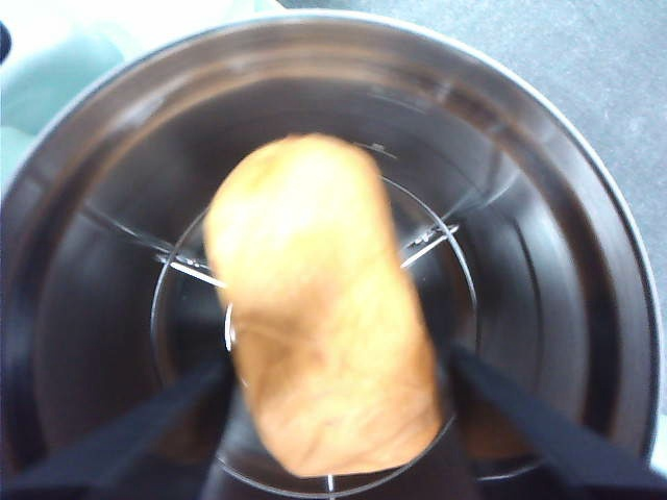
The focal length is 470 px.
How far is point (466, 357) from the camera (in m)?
0.11
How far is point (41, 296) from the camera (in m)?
0.11
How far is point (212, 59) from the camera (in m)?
0.11
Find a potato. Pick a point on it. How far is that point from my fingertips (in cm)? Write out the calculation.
Where the fingertips would meet: at (345, 361), depth: about 12.3 cm
Potato: at (335, 361), depth: about 10.9 cm
Ahead = object depth - fingertip depth = 10.9 - 12.3 = -1.4 cm
Right of the fingertips: about -0.3 cm
Down from the fingertips: about -0.3 cm
Total distance = sqrt(ahead^2 + right^2 + down^2) = sqrt((-1.4)^2 + (-0.3)^2 + (-0.3)^2) = 1.5 cm
